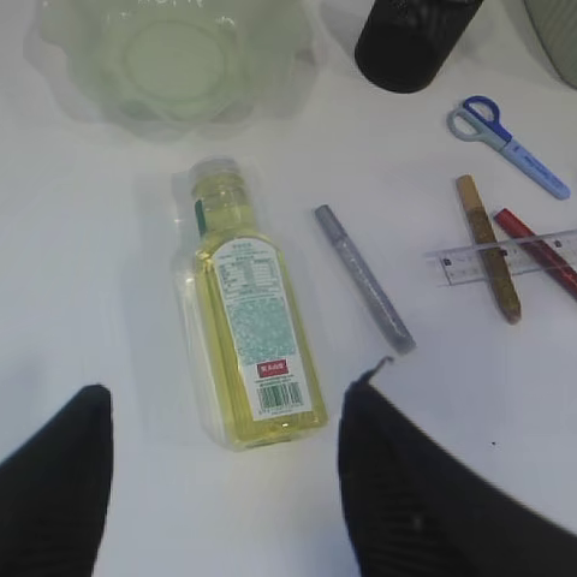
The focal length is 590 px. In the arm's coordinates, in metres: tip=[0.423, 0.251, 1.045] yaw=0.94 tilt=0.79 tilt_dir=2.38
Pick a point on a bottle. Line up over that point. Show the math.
Bottle: at (245, 320)
Spot straight below the gripper: (158, 494)
Gap right in the image ~ 0.046 m
Gap up in the image ~ 0.099 m
Image right, in the arm's axes = (cos(yaw), sin(yaw)) = (cos(0.94), sin(0.94)) = (0.590, 0.808)
Image up, in the arm's axes = (-sin(yaw), cos(yaw)) = (-0.808, 0.590)
Move = gap right * image right + gap up * image up = 0.046 * (0.590, 0.808) + 0.099 * (-0.808, 0.590) = (-0.053, 0.096) m
Goal = tip + move = (0.423, 0.251) + (-0.053, 0.096) = (0.370, 0.347) m
Distance to move = sqrt((-0.053)**2 + 0.096**2) = 0.110 m
Lined up before moving (within 0.02 m)? 0.110 >= 0.02, so no
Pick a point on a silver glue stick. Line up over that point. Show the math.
Silver glue stick: at (362, 275)
Spot straight below the gripper: (158, 494)
Gap right in the image ~ 0.145 m
Gap up in the image ~ 0.157 m
Image right, in the arm's axes = (cos(yaw), sin(yaw)) = (cos(0.94), sin(0.94)) = (0.590, 0.808)
Image up, in the arm's axes = (-sin(yaw), cos(yaw)) = (-0.808, 0.590)
Move = gap right * image right + gap up * image up = 0.145 * (0.590, 0.808) + 0.157 * (-0.808, 0.590) = (-0.041, 0.210) m
Goal = tip + move = (0.423, 0.251) + (-0.041, 0.210) = (0.382, 0.461) m
Distance to move = sqrt((-0.041)**2 + 0.210**2) = 0.214 m
Lined up before moving (within 0.02 m)? 0.214 >= 0.02, so no
